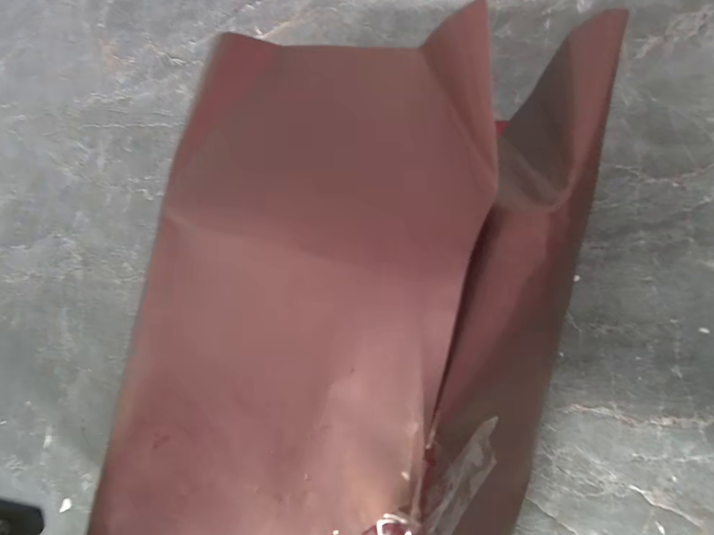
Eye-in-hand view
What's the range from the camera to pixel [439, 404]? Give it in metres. Roughly 0.114 m.
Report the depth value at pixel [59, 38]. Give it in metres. Roughly 0.437 m.
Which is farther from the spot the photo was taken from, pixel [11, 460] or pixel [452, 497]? Pixel [11, 460].
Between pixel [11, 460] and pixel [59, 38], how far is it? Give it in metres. Roughly 0.306 m.
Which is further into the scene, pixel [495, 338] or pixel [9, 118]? Pixel [9, 118].
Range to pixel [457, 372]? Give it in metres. Roughly 0.115 m.
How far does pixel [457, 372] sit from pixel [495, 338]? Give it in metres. Roughly 0.013 m.
